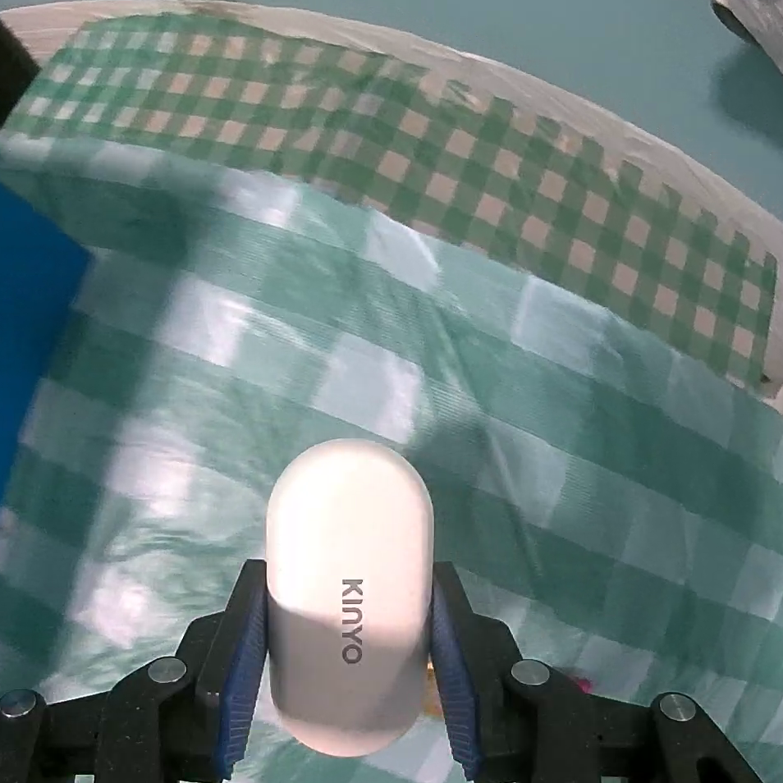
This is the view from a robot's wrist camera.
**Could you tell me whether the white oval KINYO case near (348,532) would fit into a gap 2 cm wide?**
No.

